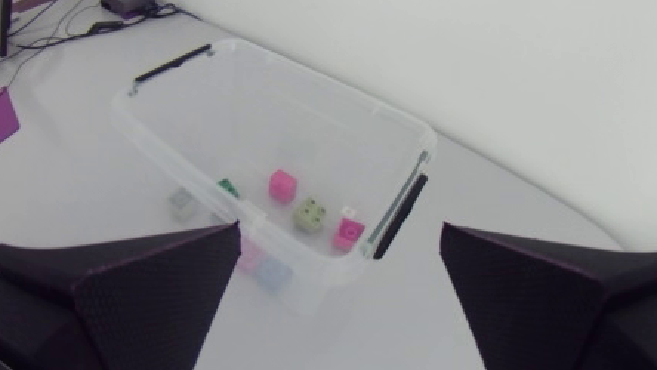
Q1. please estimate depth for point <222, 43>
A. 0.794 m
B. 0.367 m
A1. B.

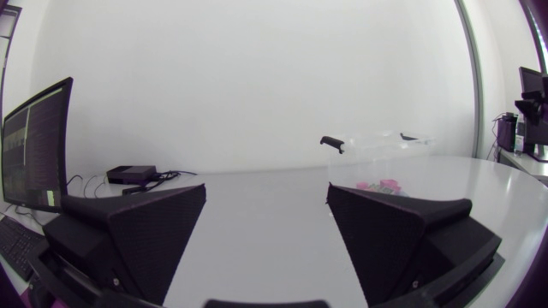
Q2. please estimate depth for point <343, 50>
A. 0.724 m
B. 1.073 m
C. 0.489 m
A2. A.

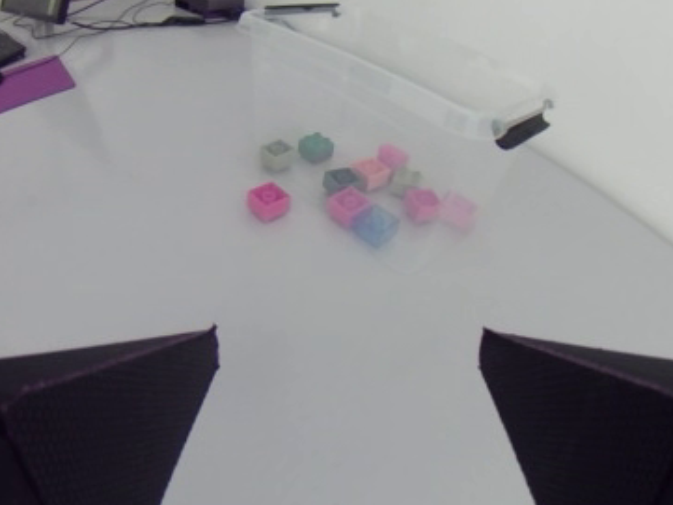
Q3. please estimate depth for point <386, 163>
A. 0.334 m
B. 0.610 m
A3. A.

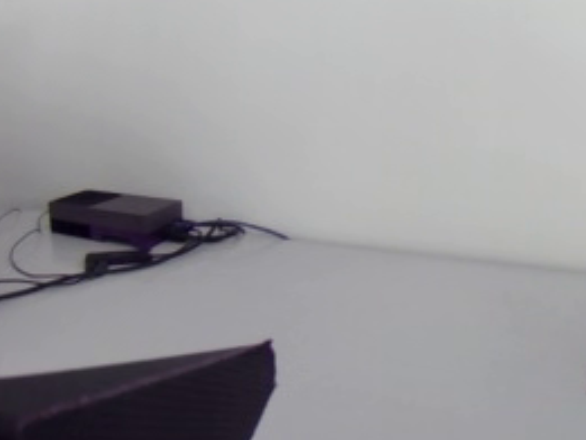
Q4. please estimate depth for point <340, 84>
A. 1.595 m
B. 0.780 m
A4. B.

